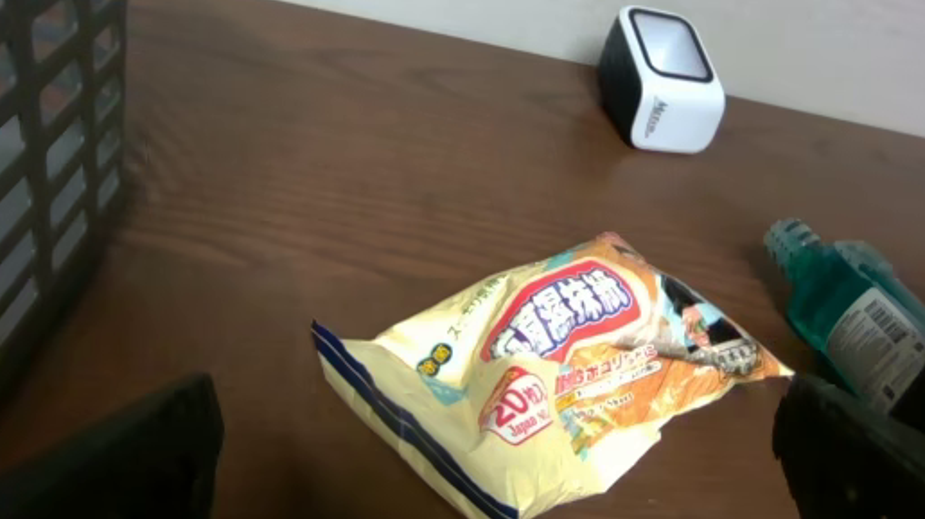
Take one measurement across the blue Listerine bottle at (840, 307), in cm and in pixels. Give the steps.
True span ≈ 6.6 cm
Edges: (807, 340), (887, 262)
Span in pixels = sqrt((887 - 807)^2 + (340 - 262)^2) = 112 px
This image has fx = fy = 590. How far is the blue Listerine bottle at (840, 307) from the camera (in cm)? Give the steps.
Distance = focal length * true span / span in pixels = 590 * 6.6 / 112 = 34.8 cm
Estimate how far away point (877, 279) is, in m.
0.335
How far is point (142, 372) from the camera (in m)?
0.245
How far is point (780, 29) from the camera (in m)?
0.634
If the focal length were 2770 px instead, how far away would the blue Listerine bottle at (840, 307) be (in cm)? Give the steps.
Distance = focal length * true span / span in pixels = 2770 * 6.6 / 112 = 163.2 cm
